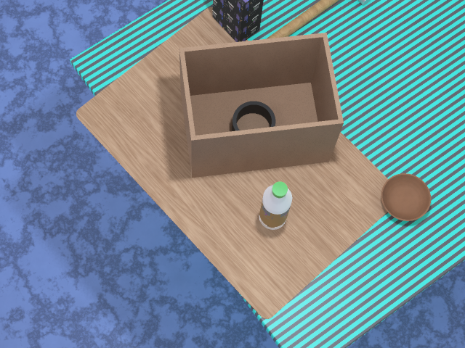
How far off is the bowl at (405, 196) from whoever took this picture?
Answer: 2.05 meters.
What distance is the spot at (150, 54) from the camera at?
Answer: 2.15 meters.
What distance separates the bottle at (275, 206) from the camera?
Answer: 1.89 meters.
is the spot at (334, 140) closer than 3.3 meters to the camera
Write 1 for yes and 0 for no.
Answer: 1
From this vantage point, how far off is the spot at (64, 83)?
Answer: 2.96 meters.
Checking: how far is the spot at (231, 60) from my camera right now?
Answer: 1.98 meters.
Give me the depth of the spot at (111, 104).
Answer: 2.11 meters.
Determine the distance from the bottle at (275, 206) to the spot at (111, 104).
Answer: 0.47 meters.
